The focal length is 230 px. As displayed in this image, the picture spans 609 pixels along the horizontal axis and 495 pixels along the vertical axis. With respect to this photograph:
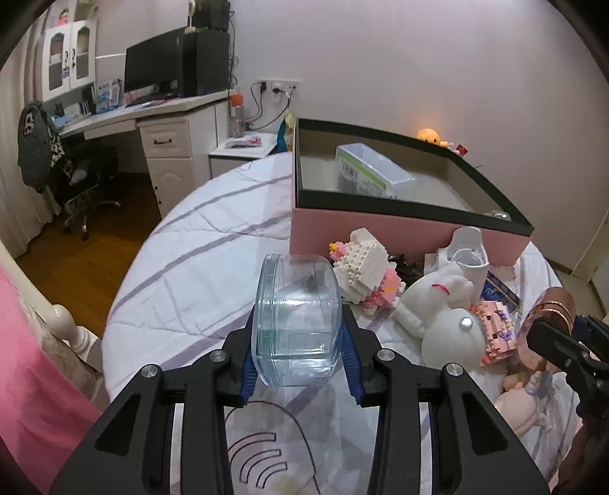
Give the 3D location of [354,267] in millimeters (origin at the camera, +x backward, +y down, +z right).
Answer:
(-136, 10, 33)

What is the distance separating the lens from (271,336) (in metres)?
0.088

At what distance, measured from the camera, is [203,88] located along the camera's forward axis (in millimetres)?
885

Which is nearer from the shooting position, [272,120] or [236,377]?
[236,377]

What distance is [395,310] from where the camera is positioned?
0.143 metres

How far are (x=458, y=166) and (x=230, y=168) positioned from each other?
103.3 centimetres

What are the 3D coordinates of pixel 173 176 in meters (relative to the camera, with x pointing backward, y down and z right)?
(-0.995, -0.360, -0.612)

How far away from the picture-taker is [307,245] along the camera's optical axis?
0.176m

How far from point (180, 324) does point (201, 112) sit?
1.079m

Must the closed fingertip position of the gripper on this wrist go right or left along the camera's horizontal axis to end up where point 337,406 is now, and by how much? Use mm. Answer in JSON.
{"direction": "right", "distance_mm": 21}

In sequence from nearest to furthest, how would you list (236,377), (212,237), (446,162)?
1. (236,377)
2. (212,237)
3. (446,162)

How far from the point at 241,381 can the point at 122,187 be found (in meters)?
2.233

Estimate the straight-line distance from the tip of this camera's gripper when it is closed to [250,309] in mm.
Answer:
34

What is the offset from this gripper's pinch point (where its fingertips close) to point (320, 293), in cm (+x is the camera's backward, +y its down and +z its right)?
(2.9, -1.6, 1.0)

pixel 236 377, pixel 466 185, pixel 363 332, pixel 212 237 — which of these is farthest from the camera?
pixel 466 185

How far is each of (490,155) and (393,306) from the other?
164.2 cm

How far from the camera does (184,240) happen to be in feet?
0.602

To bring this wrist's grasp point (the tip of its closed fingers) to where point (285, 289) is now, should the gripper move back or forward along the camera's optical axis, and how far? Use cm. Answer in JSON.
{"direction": "back", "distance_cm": 2.8}

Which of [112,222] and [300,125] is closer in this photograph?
[300,125]

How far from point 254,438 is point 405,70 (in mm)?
1475

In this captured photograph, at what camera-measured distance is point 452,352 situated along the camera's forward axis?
97mm

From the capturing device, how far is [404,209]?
15.7cm

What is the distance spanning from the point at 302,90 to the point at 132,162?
1.569 meters

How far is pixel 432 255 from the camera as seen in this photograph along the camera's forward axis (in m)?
0.174

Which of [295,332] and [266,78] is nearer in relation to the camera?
[295,332]

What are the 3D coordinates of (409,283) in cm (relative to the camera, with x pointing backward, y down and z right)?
(-17.0, 2.6, 8.8)

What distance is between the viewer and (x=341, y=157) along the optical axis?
8.28 inches
